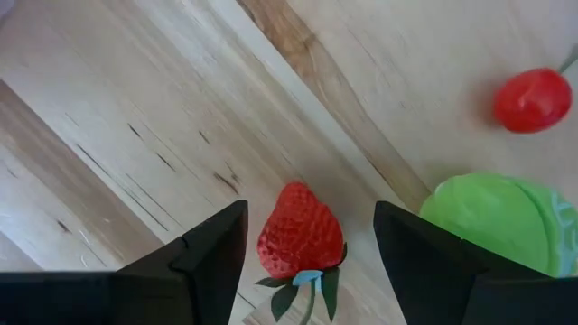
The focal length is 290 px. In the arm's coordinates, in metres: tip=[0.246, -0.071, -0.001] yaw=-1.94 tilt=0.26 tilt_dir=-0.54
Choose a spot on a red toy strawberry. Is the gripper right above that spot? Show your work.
Red toy strawberry: pixel (298, 239)
Spot straight below the gripper: (318, 216)
Gap right in the picture: about -0.009 m
Gap up in the picture: about -0.004 m
Picture right, in the arm's axes = (cos(yaw), sin(yaw)) = (cos(-1.94), sin(-1.94)) = (-0.361, -0.933)
Picture up, in the arm's axes = (-sin(yaw), cos(yaw)) = (0.933, -0.361)
Move = gap right * picture right + gap up * picture up = -0.009 * (-0.361, -0.933) + (-0.004) * (0.933, -0.361) = (0.000, 0.010) m
Target = tip + move = (0.246, -0.071) + (0.000, 0.010) = (0.246, -0.061) m
Distance to move = sqrt(0.000^2 + 0.010^2) = 0.010 m
Lined up (within 0.02 m)? 0.010 < 0.02, so yes
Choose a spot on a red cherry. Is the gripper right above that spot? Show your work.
Red cherry: pixel (531, 99)
Spot straight below the gripper: (318, 216)
Gap right in the picture: about 0.076 m
Gap up in the picture: about 0.044 m
Picture right, in the arm's axes = (cos(yaw), sin(yaw)) = (cos(-1.94), sin(-1.94)) = (-0.361, -0.933)
Picture up, in the arm's axes = (-sin(yaw), cos(yaw)) = (0.933, -0.361)
Move = gap right * picture right + gap up * picture up = 0.076 * (-0.361, -0.933) + 0.044 * (0.933, -0.361) = (0.014, -0.087) m
Target = tip + move = (0.246, -0.071) + (0.014, -0.087) = (0.260, -0.158) m
Distance to move = sqrt(0.014^2 + (-0.087)^2) = 0.088 m
Lined up (within 0.02 m)? 0.088 >= 0.02, so no
